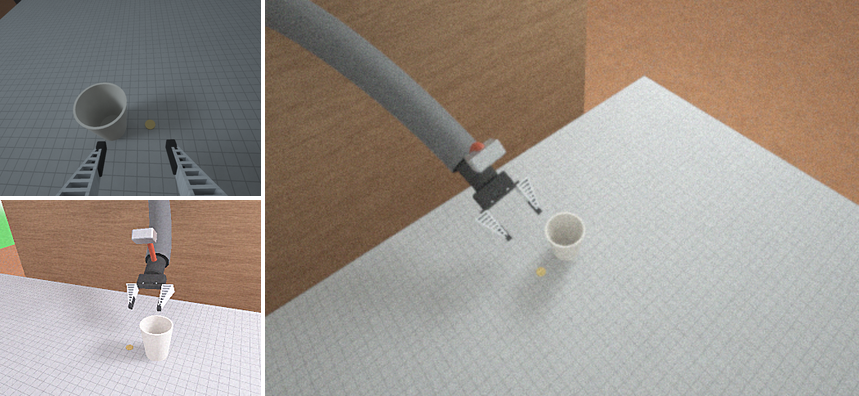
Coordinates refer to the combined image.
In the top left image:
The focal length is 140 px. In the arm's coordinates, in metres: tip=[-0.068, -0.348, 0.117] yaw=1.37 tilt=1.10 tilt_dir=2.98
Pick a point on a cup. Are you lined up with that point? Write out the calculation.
Cup: at (102, 110)
Spot straight below the gripper: (139, 158)
Error right in the image ≈ -0.059 m
Error up in the image ≈ 0.075 m
Image right, in the arm's axes = (cos(yaw), sin(yaw)) = (cos(1.37), sin(1.37)) = (0.199, 0.980)
Image up, in the arm's axes = (-sin(yaw), cos(yaw)) = (-0.980, 0.199)
Move = error right × image right + error up × image up = -0.059 × (0.199, 0.980) + 0.075 × (-0.980, 0.199) = (-0.085, -0.043) m
New position = tip + move = (-0.068, -0.348) + (-0.085, -0.043) = (-0.153, -0.391) m
Length of the move = √((-0.085)² + (-0.043)²) = 0.095 m
Lined up (within 0.02 m)? 0.095 ≥ 0.02, so no
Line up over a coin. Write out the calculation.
Coin: at (150, 124)
Spot straight below the gripper: (139, 158)
Error right in the image ≈ 0.022 m
Error up in the image ≈ 0.053 m
Image right, in the arm's axes = (cos(yaw), sin(yaw)) = (cos(1.37), sin(1.37)) = (0.199, 0.980)
Image up, in the arm's axes = (-sin(yaw), cos(yaw)) = (-0.980, 0.199)
Move = error right × image right + error up × image up = 0.022 × (0.199, 0.980) + 0.053 × (-0.980, 0.199) = (-0.048, 0.032) m
New position = tip + move = (-0.068, -0.348) + (-0.048, 0.032) = (-0.116, -0.316) m
Length of the move = √((-0.048)² + 0.032²) = 0.058 m
Lined up before the move (within 0.02 m)? 0.058 ≥ 0.02, so no
